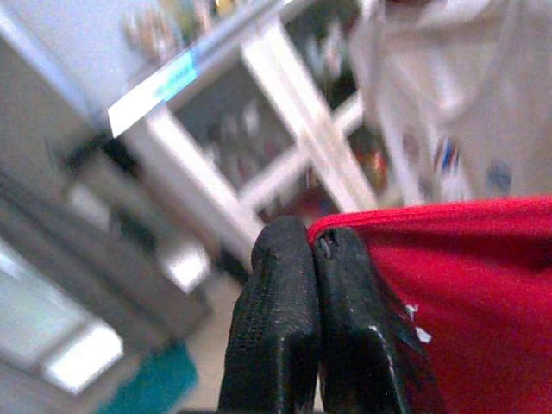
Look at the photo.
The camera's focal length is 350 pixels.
From where this photo was taken, how far away is pixel [511, 99]?
Close to 0.346 m.

ok so pixel [461, 72] and pixel [316, 356], which one is further away from the camera in this shot
Probably pixel [461, 72].

What distance is pixel [146, 94] from the camera at?
Around 0.809 m.

the depth at pixel [435, 286]?
0.095 m or so.

Length of the straight line joining pixel [278, 185] and pixel [511, 99]?
They're about 0.696 m apart.

What's the z-distance of pixel [351, 370] from the camera?
Approximately 0.060 m.

How far away does pixel [278, 185] sit from the point where this was shot?
The depth is 1.000 m.

